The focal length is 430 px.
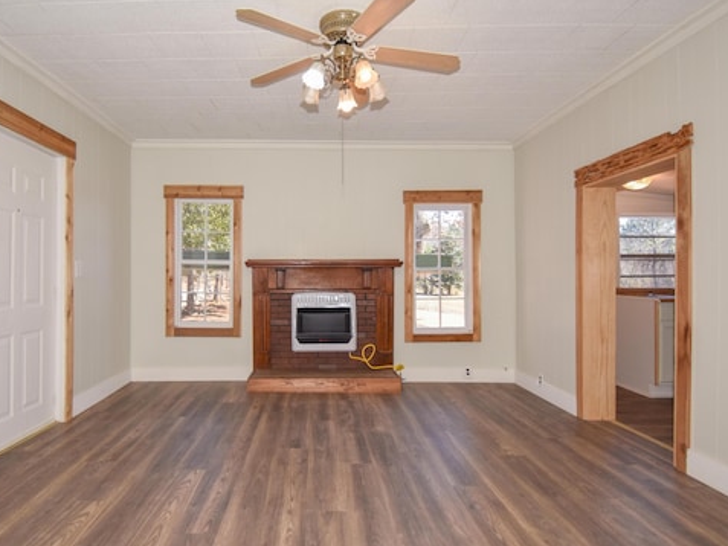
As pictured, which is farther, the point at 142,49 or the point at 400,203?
the point at 400,203

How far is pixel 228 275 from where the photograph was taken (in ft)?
15.9

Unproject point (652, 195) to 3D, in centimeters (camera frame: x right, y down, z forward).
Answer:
(410, -110, 673)

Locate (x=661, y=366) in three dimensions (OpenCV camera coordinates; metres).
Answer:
(2.83, 0.91, 4.46)

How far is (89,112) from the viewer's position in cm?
371

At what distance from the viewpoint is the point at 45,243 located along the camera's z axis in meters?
3.18

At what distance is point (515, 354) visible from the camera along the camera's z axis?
5.13 meters

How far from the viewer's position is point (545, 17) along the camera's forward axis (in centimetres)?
271

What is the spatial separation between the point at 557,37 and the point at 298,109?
6.81 feet

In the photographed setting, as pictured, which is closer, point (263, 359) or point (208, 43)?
point (208, 43)

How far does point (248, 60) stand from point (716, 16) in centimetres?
280

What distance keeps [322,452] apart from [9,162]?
2.95m

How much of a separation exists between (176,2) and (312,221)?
9.17 feet

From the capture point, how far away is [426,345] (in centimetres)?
504

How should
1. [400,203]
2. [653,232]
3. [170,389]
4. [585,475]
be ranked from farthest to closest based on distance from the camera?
[653,232], [400,203], [170,389], [585,475]

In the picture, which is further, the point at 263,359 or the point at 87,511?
the point at 263,359

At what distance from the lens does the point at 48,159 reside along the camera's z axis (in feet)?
10.6

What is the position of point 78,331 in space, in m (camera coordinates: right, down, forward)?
(-2.53, 0.52, 3.54)

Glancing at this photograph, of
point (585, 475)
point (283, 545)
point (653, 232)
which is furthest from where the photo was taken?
point (653, 232)

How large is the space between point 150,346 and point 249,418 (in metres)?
1.93

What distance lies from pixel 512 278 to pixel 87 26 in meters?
4.57

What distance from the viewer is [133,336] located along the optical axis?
4619 millimetres

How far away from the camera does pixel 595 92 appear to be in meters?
3.72
